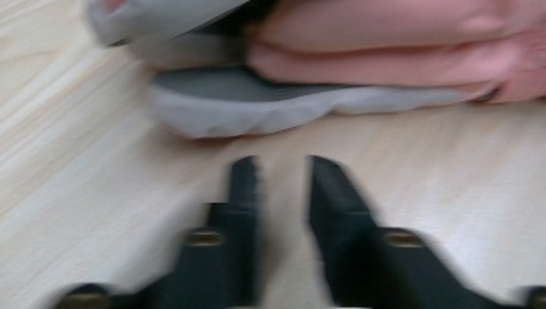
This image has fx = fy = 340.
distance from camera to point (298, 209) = 130 mm
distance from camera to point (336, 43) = 128 mm
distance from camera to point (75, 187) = 120 mm
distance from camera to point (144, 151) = 131 mm
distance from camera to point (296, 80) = 139 mm
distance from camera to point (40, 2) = 158 mm
